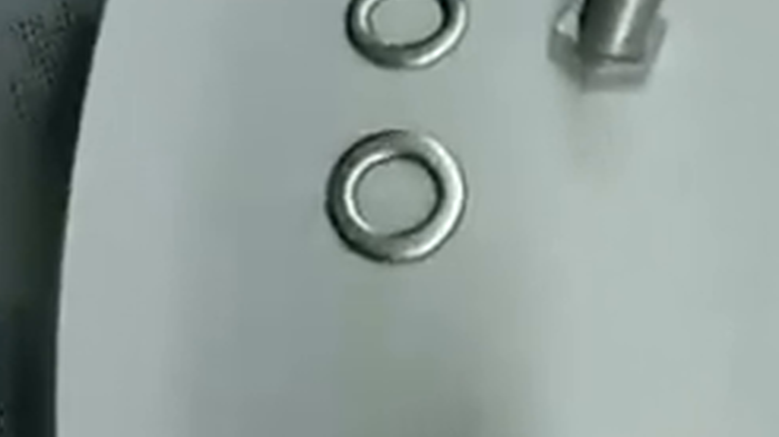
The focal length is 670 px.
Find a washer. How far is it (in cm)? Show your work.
Pixel: (378, 150)
Edges: (327, 196), (463, 196)
Apparent size = 463 - 327 = 136 px
Real size ≈ 3.6 cm
Depth = focal length * real size / apparent size = 670 * 3.6 / 136 = 17.7 cm
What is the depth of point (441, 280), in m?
0.171
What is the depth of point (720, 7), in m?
0.187
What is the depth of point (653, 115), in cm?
17.9
